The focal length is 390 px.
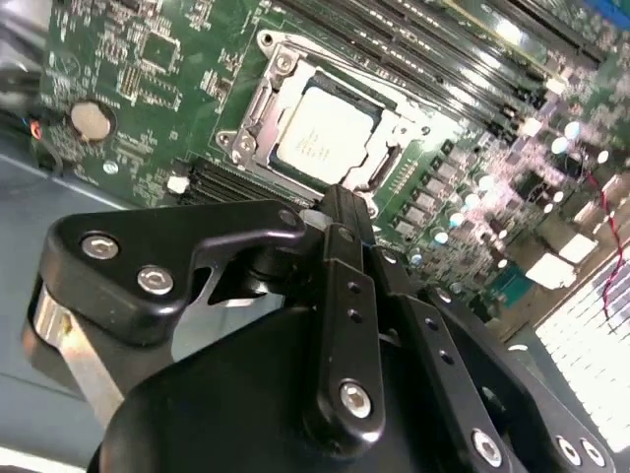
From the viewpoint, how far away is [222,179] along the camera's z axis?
22.4 centimetres

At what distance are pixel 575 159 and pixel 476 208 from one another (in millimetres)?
56

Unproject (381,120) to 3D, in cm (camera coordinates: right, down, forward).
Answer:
(3.5, -5.9, 20.1)

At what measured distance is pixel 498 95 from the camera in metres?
0.198

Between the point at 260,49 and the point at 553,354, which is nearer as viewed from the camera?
the point at 260,49

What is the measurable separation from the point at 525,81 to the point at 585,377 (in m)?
0.152

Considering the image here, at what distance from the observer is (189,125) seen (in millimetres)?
211

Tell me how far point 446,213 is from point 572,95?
88mm

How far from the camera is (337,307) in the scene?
0.082m

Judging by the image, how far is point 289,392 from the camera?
6.7 cm

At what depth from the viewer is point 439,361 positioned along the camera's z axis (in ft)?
0.263

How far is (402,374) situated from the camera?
8.2 centimetres

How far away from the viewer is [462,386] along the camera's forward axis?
0.250 feet

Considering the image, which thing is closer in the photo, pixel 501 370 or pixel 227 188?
pixel 501 370

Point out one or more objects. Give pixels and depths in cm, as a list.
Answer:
- cpu [319,137]: 20.5 cm

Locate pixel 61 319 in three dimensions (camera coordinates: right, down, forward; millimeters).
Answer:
(-47, 16, 72)

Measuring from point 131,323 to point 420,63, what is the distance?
0.180 m

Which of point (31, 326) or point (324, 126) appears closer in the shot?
point (31, 326)
